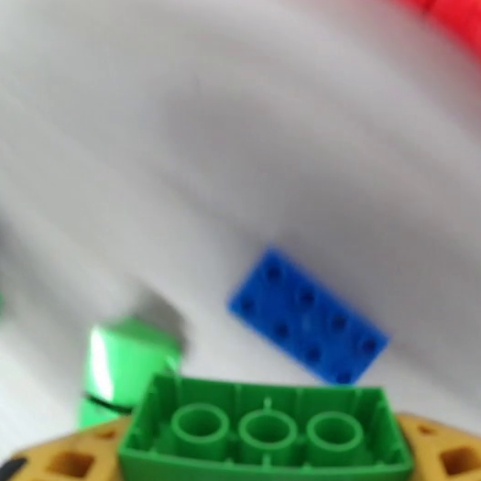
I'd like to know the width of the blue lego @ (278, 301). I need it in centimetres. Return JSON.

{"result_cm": 2.9}

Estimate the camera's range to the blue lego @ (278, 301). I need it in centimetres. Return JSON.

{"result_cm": 15.0}

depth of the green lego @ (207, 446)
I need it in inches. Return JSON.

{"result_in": 2.8}

